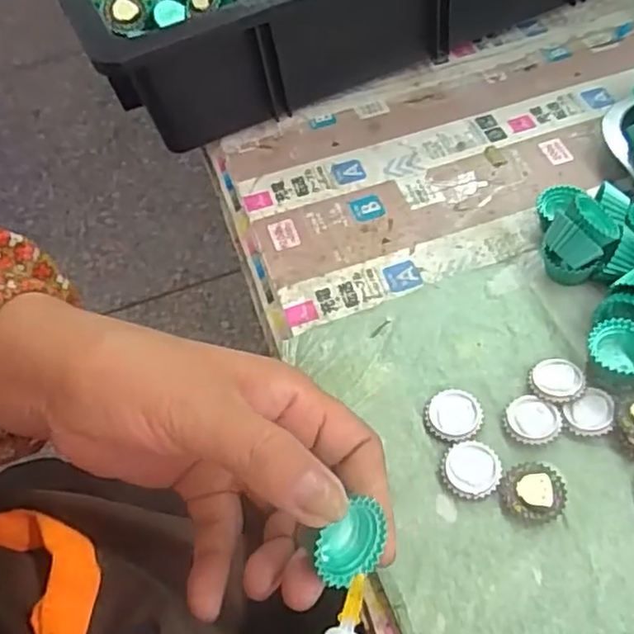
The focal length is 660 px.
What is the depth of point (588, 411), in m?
0.318
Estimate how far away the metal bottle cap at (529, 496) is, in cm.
30.1
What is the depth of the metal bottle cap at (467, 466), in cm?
30.8
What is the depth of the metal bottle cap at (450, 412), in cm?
32.5
